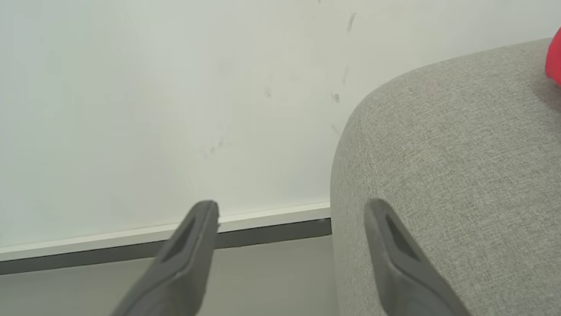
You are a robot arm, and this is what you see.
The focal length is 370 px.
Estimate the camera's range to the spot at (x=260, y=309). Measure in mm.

557 mm.

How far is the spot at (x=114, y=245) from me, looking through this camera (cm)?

68.0 cm.

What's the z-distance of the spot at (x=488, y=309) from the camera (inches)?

5.2 in.

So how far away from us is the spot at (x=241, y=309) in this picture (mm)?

566 mm.

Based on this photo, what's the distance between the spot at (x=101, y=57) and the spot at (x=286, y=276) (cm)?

41.5 cm.

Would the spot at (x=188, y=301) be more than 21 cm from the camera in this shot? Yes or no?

No.

